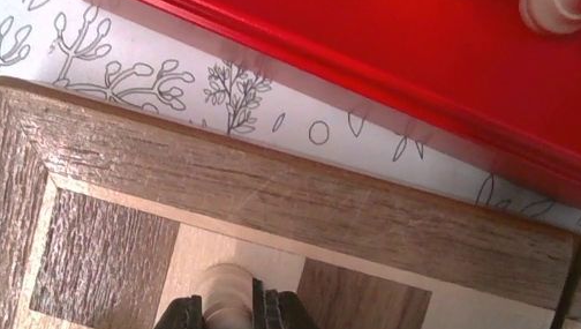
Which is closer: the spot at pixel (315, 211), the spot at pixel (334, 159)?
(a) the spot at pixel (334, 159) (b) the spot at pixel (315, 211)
b
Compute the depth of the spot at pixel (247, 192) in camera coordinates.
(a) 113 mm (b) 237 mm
a
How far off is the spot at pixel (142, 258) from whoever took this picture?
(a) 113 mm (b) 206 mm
a
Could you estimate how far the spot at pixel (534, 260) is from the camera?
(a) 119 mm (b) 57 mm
a
